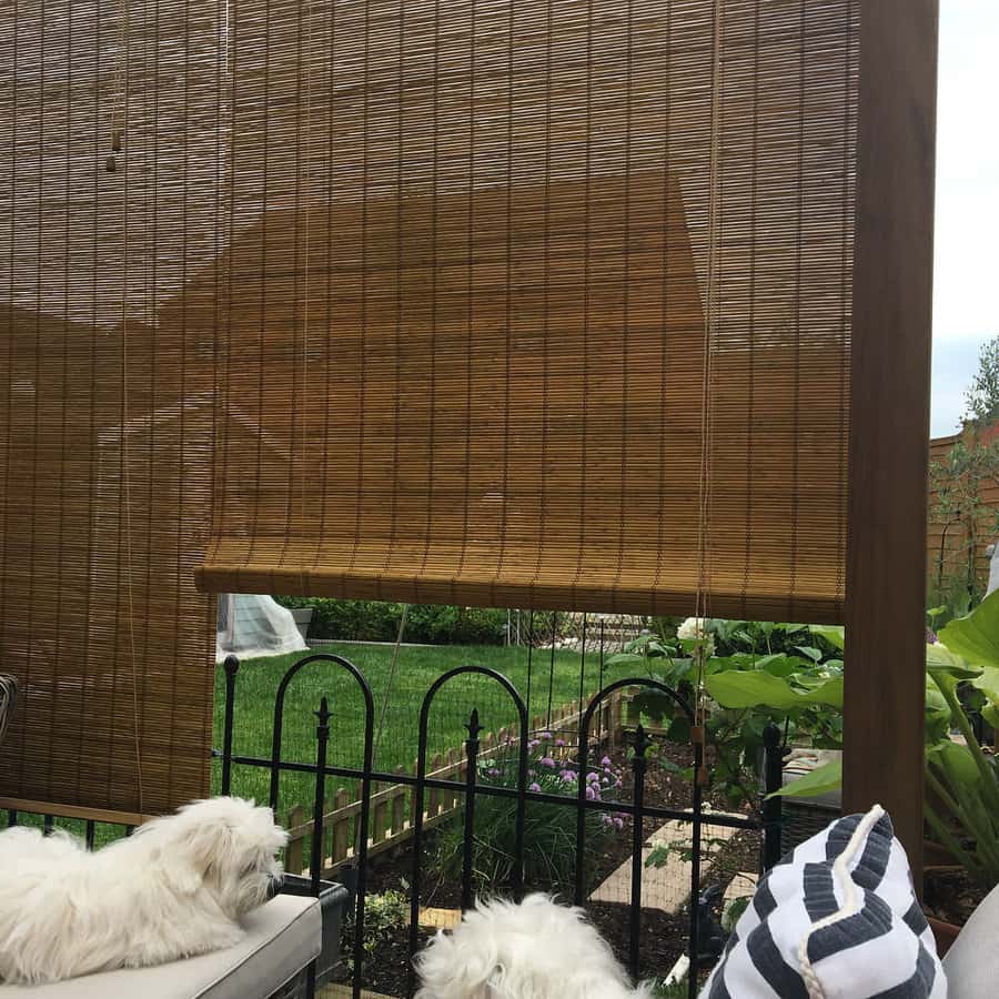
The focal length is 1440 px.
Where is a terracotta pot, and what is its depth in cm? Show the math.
Location: (935, 924)
Edges: (934, 844), (942, 956)
Apparent size = √((942 - 934)² + (956 - 844)²) = 112 px
True size ≈ 27.1 cm
Depth = focal length · true size / apparent size = 1440 · 27.1 / 112 = 348.4 cm
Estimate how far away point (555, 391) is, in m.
3.890
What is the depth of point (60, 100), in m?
4.289
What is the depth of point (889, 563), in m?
3.540
